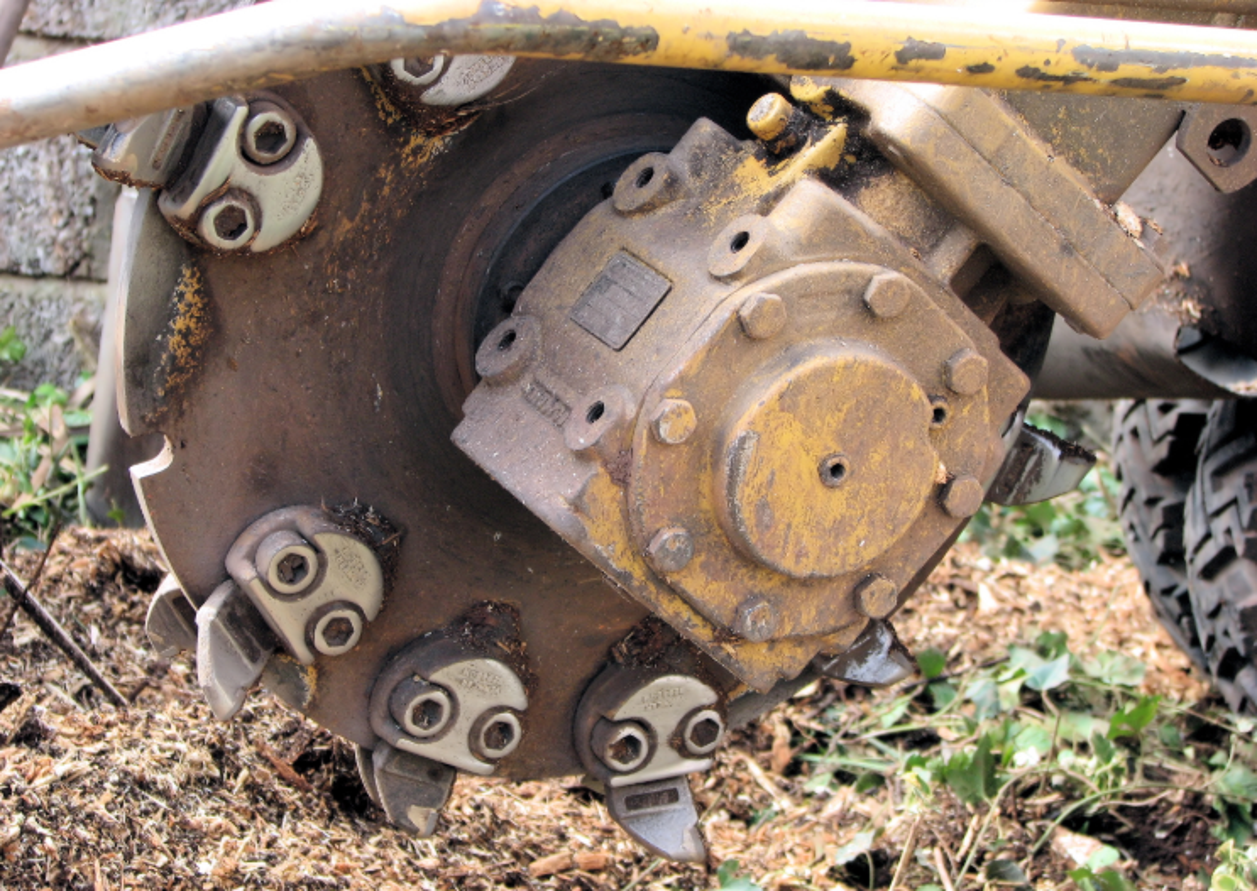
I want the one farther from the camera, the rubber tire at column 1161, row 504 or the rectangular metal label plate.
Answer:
rubber tire
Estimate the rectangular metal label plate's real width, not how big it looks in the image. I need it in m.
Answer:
0.028
